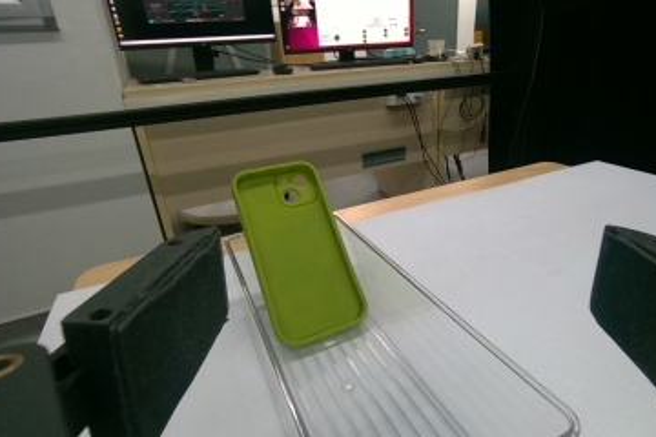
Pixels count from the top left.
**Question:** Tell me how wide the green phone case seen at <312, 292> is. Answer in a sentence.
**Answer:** The width across the green phone case seen at <312, 292> works out to 7.4 centimetres.

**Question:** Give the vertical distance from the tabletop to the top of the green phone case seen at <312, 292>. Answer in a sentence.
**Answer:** The top of the green phone case seen at <312, 292> is 11.2 centimetres above the tabletop.

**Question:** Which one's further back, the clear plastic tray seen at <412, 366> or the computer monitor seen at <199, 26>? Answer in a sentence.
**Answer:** Of the clear plastic tray seen at <412, 366> and the computer monitor seen at <199, 26>, the camera is farther from the computer monitor.

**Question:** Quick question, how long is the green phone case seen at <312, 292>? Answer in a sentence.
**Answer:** At its longest, the green phone case seen at <312, 292> measures roughly 15.4 centimetres.

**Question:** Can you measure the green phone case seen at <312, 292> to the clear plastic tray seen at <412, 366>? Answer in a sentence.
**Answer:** The green phone case seen at <312, 292> and the clear plastic tray seen at <412, 366> sit about 9.6 centimetres from each other.

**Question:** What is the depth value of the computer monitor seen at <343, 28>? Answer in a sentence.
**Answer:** The computer monitor seen at <343, 28> appears at a camera distance of 176.5 centimetres.

